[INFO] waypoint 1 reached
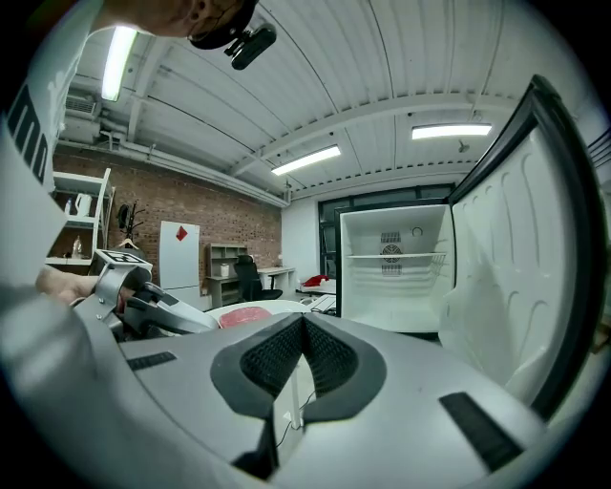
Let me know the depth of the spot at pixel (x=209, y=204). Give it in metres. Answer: ~2.52 metres
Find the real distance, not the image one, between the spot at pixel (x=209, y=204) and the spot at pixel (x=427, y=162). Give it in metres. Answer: ~4.60 metres
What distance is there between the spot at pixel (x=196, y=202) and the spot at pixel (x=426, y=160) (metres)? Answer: ~4.63 metres
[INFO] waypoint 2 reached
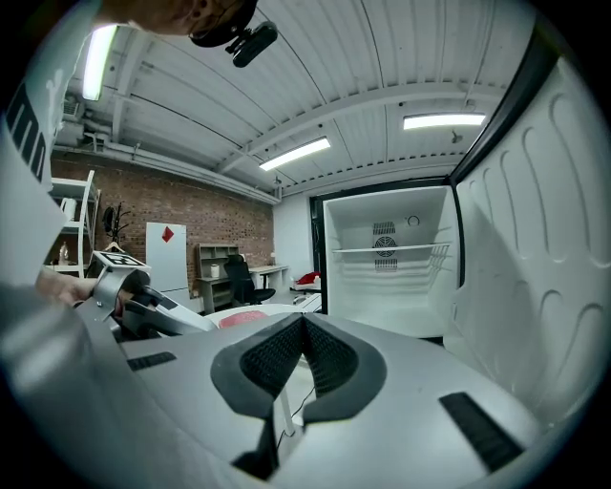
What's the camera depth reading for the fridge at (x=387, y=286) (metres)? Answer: ~0.52 metres
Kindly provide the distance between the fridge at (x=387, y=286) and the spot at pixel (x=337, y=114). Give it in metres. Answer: ~1.95 metres
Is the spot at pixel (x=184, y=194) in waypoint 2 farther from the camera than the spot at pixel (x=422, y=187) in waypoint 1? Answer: no
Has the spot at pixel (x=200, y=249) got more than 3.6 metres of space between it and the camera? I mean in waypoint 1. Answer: no
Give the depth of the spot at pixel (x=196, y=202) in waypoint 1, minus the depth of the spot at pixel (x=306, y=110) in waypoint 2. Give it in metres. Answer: 0.78 metres
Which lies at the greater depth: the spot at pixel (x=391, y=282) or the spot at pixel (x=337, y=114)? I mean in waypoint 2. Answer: the spot at pixel (x=337, y=114)
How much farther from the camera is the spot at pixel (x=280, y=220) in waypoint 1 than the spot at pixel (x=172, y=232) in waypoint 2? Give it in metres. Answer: 2.94 metres
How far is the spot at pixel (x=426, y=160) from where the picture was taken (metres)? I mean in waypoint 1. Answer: ~2.17 metres
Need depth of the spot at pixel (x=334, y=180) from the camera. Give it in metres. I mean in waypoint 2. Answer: ~3.34 metres
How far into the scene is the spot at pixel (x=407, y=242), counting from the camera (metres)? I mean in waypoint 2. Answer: ~0.50 metres
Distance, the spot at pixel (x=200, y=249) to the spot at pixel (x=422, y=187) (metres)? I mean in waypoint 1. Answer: ~5.00 metres
